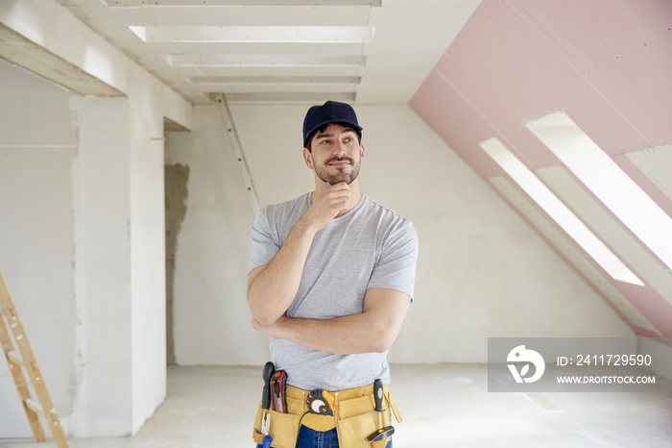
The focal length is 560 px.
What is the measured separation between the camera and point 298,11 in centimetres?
306

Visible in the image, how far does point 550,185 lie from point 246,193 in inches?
124

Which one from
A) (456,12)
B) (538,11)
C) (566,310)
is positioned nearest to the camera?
(538,11)

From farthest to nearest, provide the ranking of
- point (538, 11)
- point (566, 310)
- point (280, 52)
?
point (566, 310)
point (280, 52)
point (538, 11)

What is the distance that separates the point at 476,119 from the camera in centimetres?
434

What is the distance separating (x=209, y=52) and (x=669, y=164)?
289 cm

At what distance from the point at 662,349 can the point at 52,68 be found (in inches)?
221

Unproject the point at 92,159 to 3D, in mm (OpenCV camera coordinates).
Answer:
(-1703, -454, 3938)

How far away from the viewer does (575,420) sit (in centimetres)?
423

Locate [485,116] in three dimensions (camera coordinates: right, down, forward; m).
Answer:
(1.09, -0.78, 4.10)

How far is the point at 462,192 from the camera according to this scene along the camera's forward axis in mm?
6031

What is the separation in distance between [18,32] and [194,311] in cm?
397

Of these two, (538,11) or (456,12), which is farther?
(456,12)

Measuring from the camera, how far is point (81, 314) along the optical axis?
397cm

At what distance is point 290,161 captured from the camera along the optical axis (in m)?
6.00

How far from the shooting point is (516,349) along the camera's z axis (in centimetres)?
608

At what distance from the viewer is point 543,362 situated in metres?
5.90

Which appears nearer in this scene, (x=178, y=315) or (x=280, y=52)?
(x=280, y=52)

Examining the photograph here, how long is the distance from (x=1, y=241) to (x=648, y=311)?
204 inches

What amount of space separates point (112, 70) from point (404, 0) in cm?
196

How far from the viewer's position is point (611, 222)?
3760 millimetres

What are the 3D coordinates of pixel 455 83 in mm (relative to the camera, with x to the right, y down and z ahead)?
(883, -1039, 4156)

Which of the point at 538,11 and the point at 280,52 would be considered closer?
the point at 538,11
